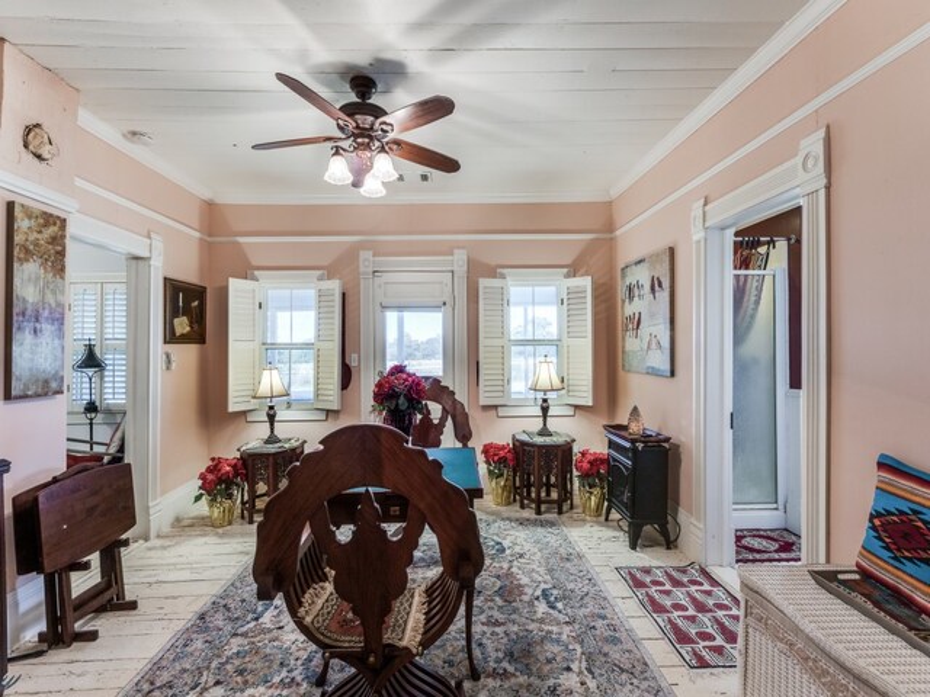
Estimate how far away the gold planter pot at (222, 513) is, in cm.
353.1
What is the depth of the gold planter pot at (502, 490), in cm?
388.3
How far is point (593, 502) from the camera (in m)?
3.637
